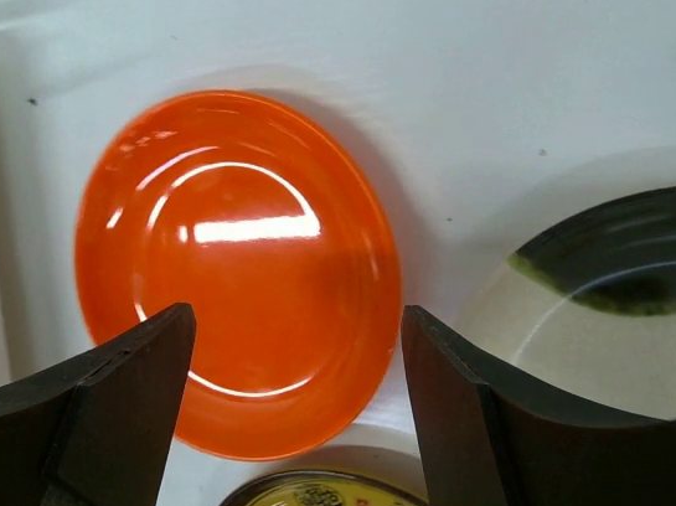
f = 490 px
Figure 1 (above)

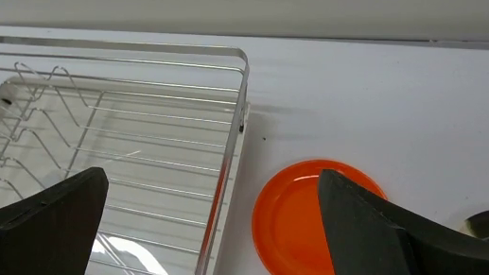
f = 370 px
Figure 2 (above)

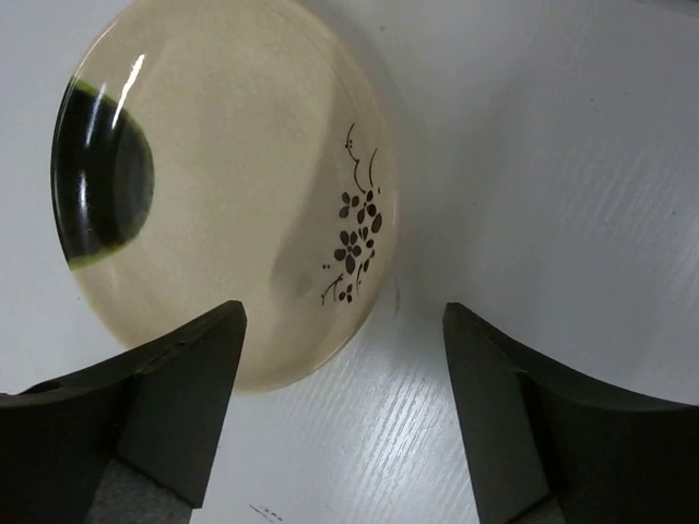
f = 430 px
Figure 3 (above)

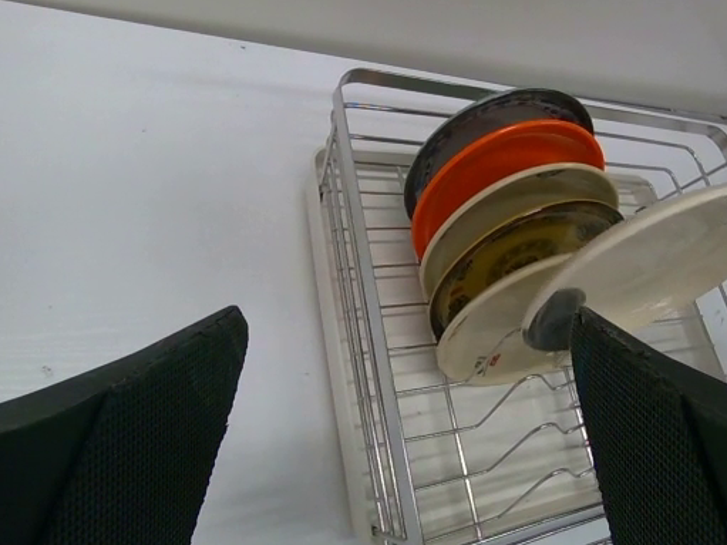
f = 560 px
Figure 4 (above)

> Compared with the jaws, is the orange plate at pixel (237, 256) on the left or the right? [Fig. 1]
Left.
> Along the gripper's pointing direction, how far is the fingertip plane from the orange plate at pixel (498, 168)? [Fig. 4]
184mm.
